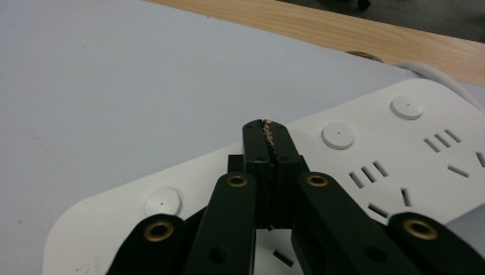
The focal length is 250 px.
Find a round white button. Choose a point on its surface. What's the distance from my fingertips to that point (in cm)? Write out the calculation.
Where the fingertips would meet: pixel (261, 151), depth ≈ 11.2 cm
Round white button: pixel (338, 134), depth ≈ 11.5 cm
Ahead = object depth − fingertip depth = 11.5 − 11.2 = 0.3 cm
Right of the fingertips ≈ 3.6 cm
Down from the fingertips ≈ -0.8 cm
Straight-line distance = √(ahead² + right² + down²) = √(0.3² + 3.6² + (-0.8)²) = 3.7 cm
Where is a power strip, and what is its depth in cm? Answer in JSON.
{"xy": [395, 142], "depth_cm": 11.4}
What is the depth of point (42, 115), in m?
0.177
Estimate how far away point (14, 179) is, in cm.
14.7
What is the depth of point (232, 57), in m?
0.206
